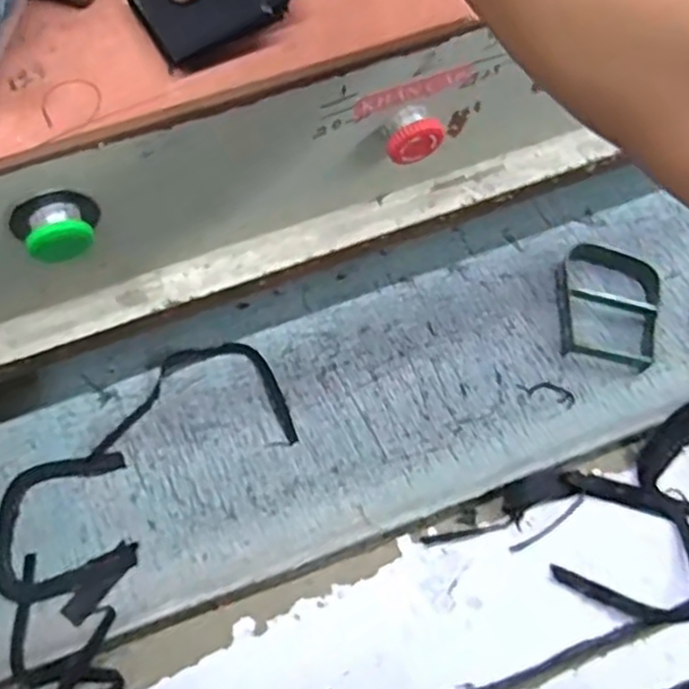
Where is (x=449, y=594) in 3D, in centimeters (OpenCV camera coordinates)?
(8.0, 19.2, 61.1)

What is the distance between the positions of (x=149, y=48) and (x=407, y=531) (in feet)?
1.398

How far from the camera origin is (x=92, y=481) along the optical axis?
0.596 m

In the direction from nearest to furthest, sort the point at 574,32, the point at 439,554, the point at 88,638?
the point at 574,32 < the point at 88,638 < the point at 439,554

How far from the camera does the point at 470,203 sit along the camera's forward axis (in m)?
0.576

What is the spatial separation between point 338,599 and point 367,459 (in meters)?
0.109

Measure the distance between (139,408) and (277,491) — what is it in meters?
0.137

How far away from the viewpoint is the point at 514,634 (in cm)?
60.4

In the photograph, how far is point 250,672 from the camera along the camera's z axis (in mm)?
585

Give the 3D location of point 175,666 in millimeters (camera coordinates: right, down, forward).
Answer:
(-131, 243, 581)

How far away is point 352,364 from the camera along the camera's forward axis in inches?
25.17

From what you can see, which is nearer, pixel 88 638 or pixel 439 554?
pixel 88 638

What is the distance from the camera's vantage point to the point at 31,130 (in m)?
0.402

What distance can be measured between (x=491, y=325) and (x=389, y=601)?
0.243 metres

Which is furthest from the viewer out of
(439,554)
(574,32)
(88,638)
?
(439,554)

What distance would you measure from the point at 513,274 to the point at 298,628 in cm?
35.1

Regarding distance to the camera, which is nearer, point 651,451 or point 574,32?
point 574,32

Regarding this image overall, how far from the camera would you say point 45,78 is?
1.365 feet

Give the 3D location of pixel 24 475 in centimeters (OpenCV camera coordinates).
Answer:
(-26.6, 10.8, 59.5)

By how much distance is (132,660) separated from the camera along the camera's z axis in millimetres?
576

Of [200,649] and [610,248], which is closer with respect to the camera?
[200,649]

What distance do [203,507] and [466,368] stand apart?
249mm

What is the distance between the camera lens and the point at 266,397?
24.61 inches
